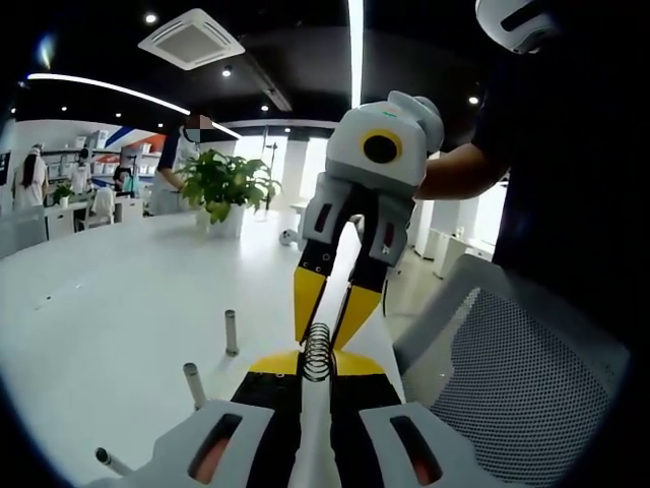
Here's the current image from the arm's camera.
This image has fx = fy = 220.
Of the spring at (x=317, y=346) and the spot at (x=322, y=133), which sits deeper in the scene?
the spot at (x=322, y=133)

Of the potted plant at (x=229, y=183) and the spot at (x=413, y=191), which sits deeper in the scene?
the potted plant at (x=229, y=183)

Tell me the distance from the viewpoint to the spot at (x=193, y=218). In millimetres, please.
1093 millimetres

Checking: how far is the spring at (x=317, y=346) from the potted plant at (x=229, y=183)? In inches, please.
27.0 inches

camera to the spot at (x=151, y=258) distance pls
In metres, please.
0.433 metres

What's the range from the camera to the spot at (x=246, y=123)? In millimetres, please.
4251 millimetres

